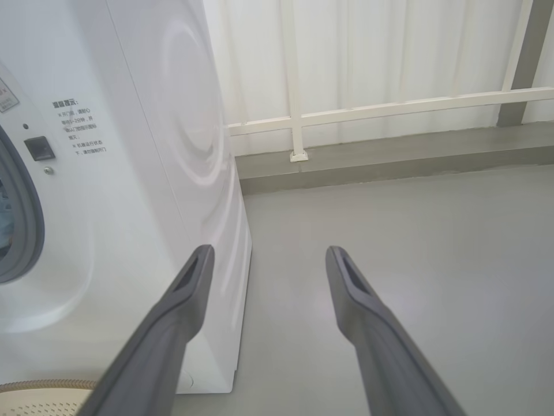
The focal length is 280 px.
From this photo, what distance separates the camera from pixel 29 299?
36.5 centimetres

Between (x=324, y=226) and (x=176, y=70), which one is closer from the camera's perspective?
(x=176, y=70)

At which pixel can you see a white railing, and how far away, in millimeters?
[412, 107], 1133 millimeters

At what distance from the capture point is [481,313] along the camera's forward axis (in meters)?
0.571

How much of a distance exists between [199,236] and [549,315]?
68.4cm

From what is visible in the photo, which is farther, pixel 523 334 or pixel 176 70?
pixel 523 334

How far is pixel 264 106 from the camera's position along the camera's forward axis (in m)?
1.160

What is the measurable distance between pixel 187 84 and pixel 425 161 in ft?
3.100

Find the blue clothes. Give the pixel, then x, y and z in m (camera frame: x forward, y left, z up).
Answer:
(0, 214), at (0.375, 0.398, -0.008)

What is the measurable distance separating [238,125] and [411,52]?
68.2 cm

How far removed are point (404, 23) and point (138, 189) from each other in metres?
1.138

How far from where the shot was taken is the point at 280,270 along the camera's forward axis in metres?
0.749

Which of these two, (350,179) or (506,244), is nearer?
(506,244)

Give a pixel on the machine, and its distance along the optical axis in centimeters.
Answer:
(123, 173), 25.2 centimeters

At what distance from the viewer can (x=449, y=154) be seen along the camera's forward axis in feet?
3.559

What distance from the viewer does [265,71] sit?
1.101 m

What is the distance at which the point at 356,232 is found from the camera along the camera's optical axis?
859 mm

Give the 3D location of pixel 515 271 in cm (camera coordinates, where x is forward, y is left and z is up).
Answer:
(65.6, -54.7, -14.7)

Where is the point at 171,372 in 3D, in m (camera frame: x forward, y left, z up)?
(0.064, 0.025, -0.040)

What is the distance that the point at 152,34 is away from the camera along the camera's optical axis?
0.312 metres
